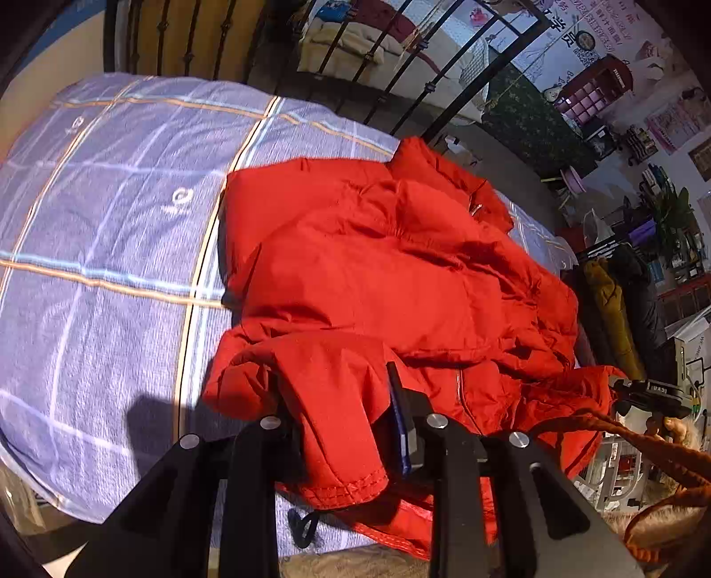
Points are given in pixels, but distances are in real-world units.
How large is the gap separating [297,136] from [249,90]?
16.6 centimetres

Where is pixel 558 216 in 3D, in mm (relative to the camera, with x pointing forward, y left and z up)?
(2058, -1994, 821)

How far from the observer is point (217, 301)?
21.8 centimetres

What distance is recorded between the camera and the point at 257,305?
0.18m

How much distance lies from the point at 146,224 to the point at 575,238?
106.15 inches

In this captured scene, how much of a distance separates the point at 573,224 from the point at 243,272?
311.4 cm

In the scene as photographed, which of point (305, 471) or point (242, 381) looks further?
point (242, 381)

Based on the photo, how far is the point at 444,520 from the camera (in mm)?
43

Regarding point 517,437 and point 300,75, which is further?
point 300,75

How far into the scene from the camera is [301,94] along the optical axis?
109.9 centimetres

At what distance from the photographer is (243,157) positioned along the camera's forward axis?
0.948 ft

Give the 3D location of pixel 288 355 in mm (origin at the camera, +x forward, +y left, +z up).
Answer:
(94, 24, -20)

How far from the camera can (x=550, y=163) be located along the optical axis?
2.01 metres

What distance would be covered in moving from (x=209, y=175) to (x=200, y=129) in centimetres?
10.9

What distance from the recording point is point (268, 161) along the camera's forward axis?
304 mm

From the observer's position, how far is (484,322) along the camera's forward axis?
0.27 metres
